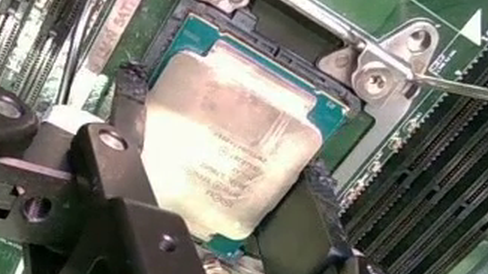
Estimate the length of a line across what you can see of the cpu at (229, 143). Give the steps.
Physical size ≈ 4.2 cm
Edges: (147, 94), (293, 182)
Size in the image = √((293 − 147)² + (182 − 94)²) = 170 px
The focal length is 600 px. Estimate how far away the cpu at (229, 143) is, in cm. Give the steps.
Depth = focal length × physical size ÷ size in the image = 600 × 4.2 ÷ 170 = 14.8 cm
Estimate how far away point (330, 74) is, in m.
0.14
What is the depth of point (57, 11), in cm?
13.5
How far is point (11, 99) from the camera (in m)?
0.11
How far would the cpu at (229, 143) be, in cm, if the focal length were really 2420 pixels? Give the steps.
Depth = focal length × physical size ÷ size in the image = 2420 × 4.2 ÷ 170 = 59.8 cm
